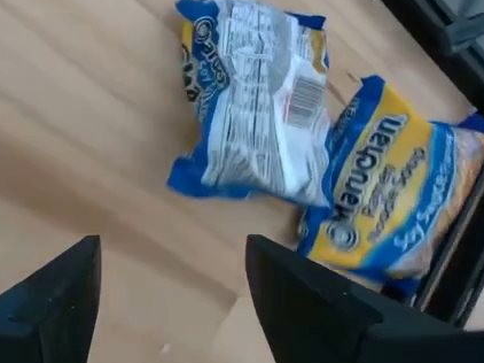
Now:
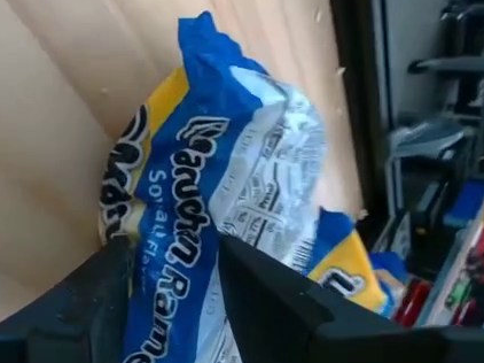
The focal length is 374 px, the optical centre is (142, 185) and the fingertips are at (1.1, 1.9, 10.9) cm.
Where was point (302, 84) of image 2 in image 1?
[328, 5]
